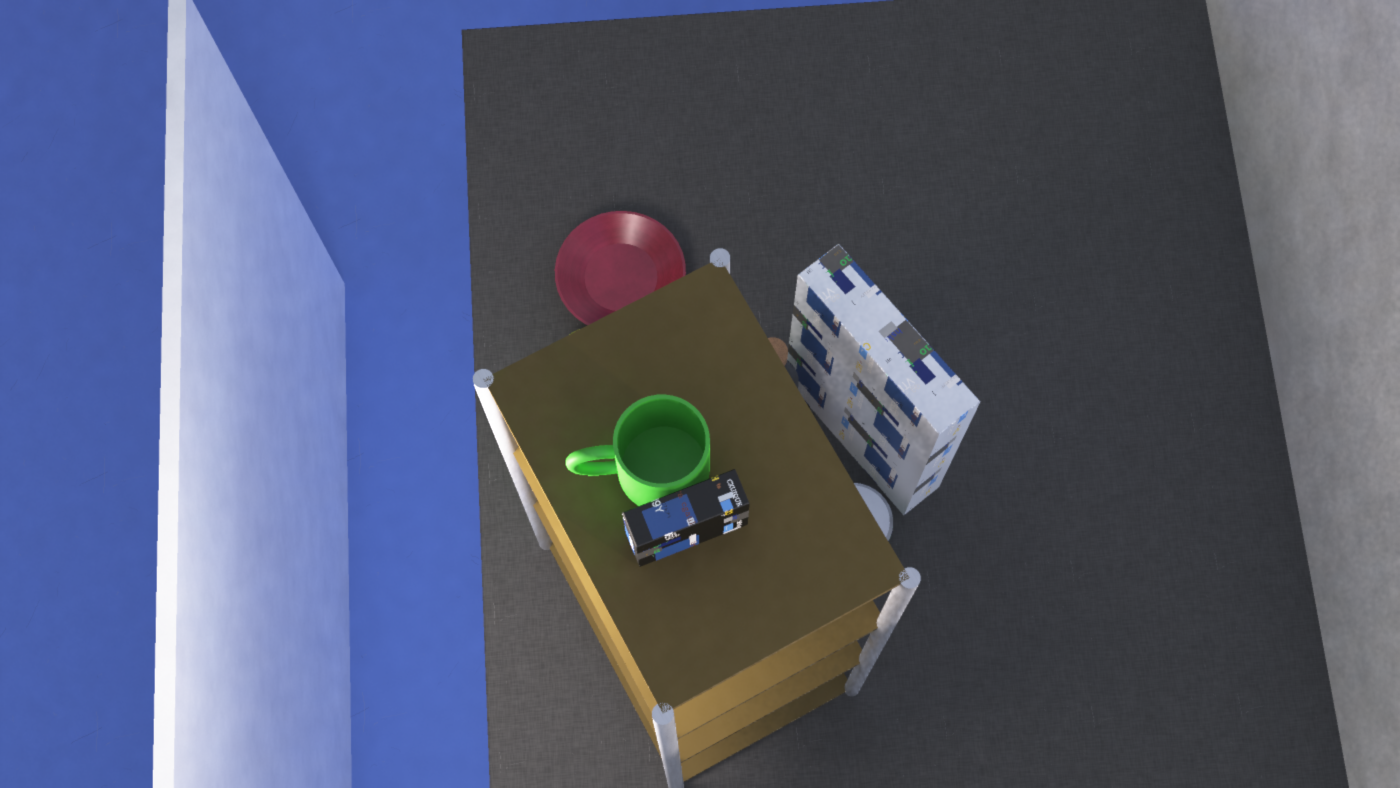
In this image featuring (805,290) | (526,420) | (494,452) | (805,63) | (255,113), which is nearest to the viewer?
(526,420)

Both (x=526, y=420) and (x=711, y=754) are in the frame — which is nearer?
(x=526, y=420)

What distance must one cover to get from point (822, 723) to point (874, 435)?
30.9cm

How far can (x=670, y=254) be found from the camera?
199.9 centimetres

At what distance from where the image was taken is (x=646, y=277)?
2.003m

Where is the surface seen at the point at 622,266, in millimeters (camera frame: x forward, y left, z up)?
(2007, 88, 144)

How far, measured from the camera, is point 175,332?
73.68 inches

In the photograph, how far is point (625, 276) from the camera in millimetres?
2004

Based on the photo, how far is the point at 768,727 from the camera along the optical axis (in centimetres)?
184.5

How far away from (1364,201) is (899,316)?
45.8 cm

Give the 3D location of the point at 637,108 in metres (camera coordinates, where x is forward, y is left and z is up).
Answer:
(2.072, 0.073, 0.334)

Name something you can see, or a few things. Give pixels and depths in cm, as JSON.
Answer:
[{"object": "plate", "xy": [615, 263], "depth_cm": 200.9}]

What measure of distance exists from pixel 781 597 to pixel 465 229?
1.687m

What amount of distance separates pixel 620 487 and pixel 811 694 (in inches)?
23.22

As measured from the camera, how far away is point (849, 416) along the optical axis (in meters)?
1.846

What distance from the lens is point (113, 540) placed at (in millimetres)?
2738

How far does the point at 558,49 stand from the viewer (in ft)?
6.877

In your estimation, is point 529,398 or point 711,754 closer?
point 529,398
